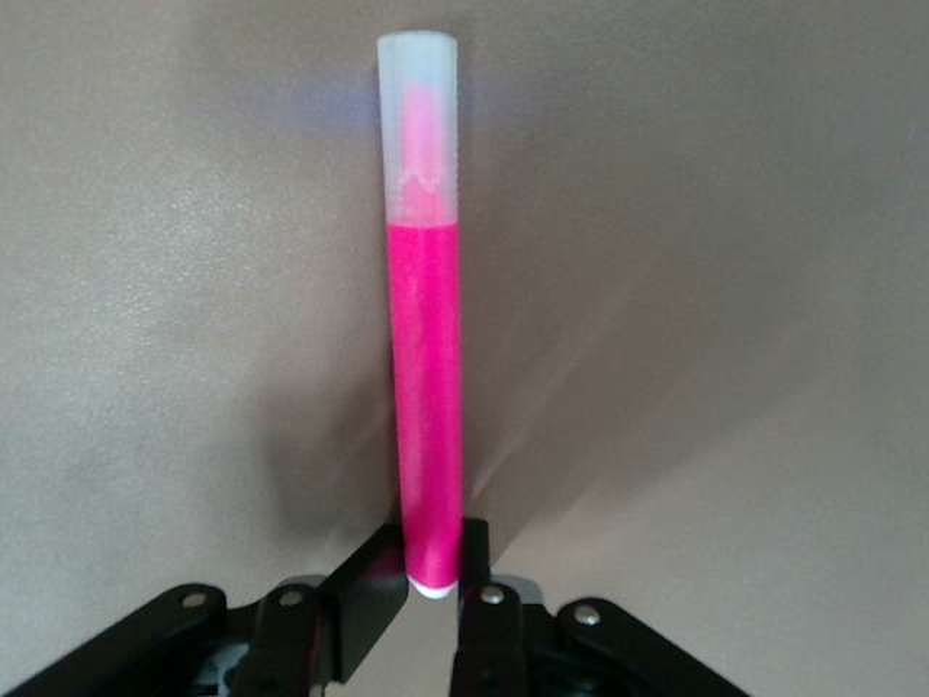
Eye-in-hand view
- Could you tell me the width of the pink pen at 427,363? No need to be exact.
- Approximately 16 mm.
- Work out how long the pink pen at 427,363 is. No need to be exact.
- Approximately 132 mm.
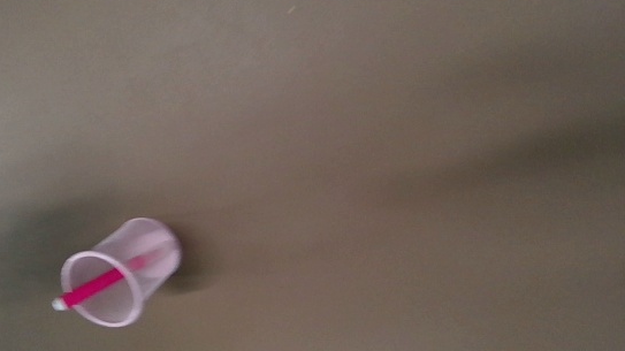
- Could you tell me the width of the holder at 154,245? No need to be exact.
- Approximately 78 mm.
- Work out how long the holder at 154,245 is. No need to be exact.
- Approximately 130 mm.
